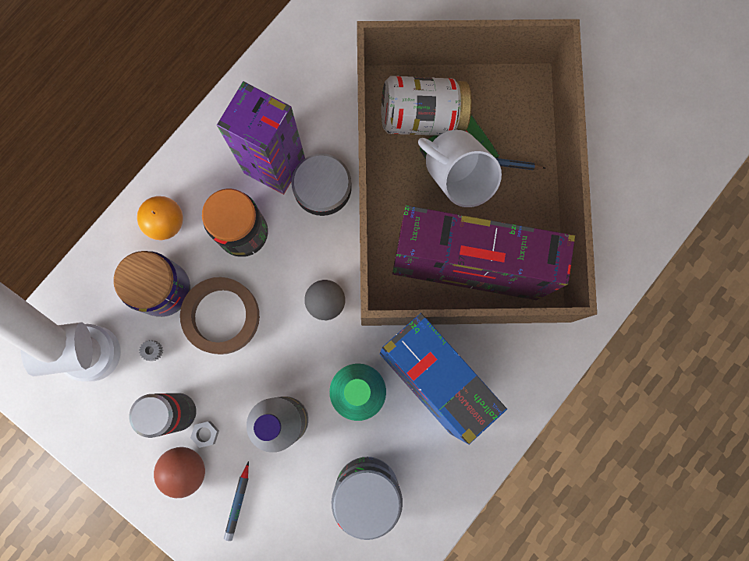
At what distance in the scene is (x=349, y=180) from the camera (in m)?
1.038

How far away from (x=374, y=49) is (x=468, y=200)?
10.38 inches

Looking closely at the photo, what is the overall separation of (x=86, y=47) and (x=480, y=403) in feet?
2.599

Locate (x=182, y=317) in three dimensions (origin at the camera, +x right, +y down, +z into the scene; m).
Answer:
(-0.266, 0.052, 1.016)

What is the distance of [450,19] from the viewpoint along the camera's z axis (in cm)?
111.0

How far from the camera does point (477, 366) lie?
103.5 cm

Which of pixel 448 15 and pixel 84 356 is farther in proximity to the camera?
pixel 448 15

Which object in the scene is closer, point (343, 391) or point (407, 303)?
point (343, 391)

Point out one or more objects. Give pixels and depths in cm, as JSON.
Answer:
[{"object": "gear", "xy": [146, 351], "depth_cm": 102.0}, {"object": "jar", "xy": [425, 105], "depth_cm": 97.3}]

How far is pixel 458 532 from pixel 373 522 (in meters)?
0.192

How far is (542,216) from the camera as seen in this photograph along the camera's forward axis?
1064mm

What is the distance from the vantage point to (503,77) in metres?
1.094

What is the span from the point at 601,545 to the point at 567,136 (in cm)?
99.1

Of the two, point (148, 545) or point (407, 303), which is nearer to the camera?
point (407, 303)

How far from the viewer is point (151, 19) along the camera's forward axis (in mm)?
1199

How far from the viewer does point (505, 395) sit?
102.9cm

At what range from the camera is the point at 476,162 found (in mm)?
1026

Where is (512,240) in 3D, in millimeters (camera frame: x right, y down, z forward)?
(168, -49, 887)
